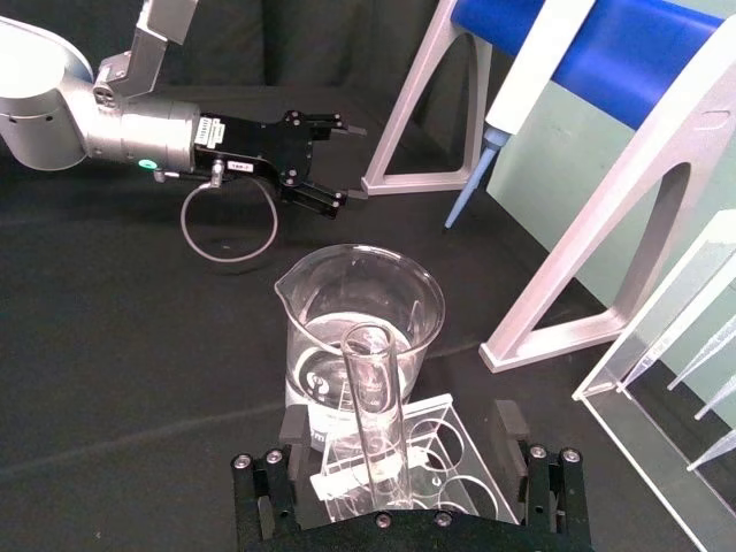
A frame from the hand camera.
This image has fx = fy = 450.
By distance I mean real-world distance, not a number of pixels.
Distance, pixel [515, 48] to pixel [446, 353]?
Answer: 27.1 cm
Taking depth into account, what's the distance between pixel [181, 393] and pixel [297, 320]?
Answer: 14.7 cm
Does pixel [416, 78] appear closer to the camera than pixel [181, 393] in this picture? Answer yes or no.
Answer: no
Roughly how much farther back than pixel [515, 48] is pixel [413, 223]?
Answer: 16.0 cm
